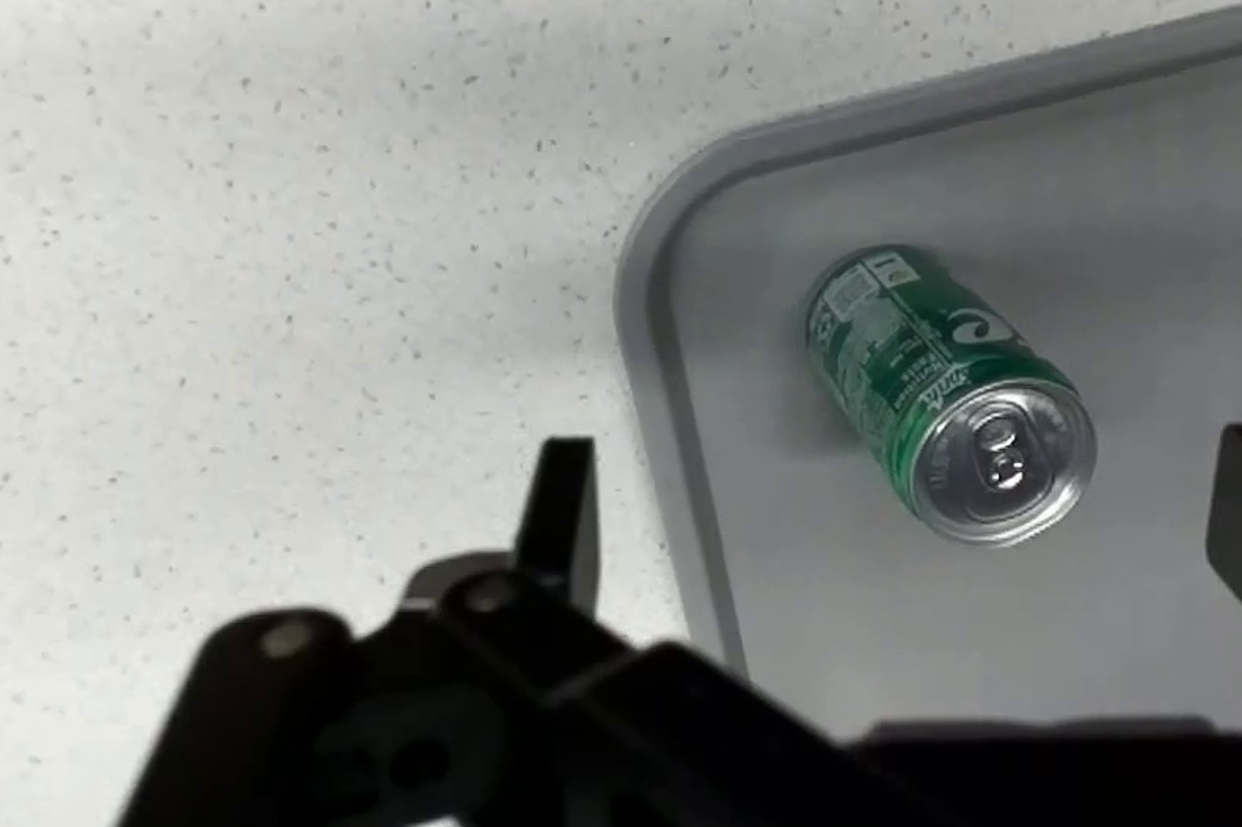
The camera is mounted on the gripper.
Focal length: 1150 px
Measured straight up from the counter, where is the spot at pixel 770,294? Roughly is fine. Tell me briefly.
It's 0 cm up.
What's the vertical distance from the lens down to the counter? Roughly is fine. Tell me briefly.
It's 35 cm up.
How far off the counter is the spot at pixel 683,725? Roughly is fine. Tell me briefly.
It's 29 cm up.
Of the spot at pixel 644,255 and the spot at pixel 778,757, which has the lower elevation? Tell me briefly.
The spot at pixel 644,255 is lower.
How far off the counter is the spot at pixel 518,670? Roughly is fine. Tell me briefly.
Its height is 27 cm.
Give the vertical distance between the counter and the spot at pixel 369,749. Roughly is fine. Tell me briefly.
It's 27 cm up.
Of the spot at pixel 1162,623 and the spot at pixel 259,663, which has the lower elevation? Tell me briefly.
The spot at pixel 1162,623 is lower.
